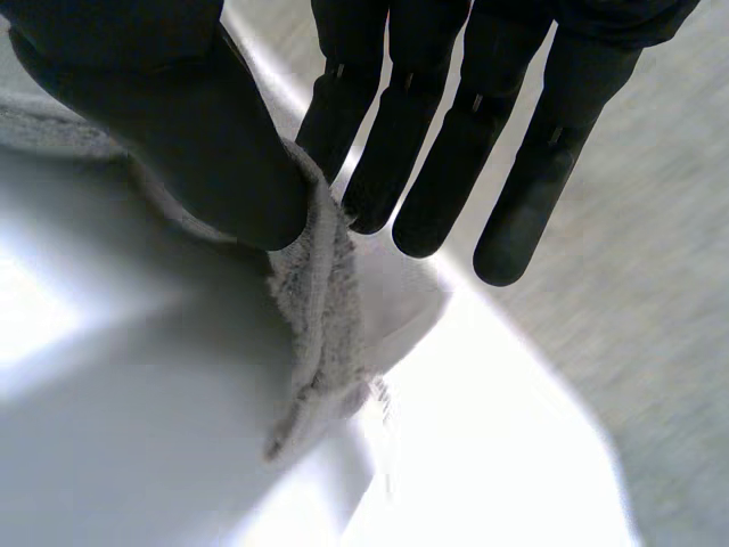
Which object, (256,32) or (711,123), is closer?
(711,123)

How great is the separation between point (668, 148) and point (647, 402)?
28.7cm

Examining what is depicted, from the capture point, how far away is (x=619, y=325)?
51.3 centimetres

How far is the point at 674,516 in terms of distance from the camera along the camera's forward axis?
0.531 m

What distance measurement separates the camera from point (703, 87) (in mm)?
443

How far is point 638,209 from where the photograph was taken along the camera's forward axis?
0.484 m

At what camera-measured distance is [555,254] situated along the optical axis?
0.525m

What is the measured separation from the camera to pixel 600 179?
492mm

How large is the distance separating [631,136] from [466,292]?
0.243 m

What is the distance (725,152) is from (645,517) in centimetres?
43.6

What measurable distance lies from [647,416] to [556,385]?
107 mm

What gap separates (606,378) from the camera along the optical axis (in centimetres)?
53.0

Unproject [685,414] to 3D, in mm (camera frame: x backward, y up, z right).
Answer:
(-505, -164, 369)

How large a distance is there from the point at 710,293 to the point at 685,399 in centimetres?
12.5

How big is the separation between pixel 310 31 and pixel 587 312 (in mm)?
495

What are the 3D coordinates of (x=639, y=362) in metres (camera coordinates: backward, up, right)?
(-0.513, -0.107, 0.321)

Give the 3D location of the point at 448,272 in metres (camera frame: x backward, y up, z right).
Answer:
(-0.544, -0.004, 0.106)

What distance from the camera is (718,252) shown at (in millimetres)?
464

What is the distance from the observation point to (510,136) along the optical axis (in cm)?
51.9
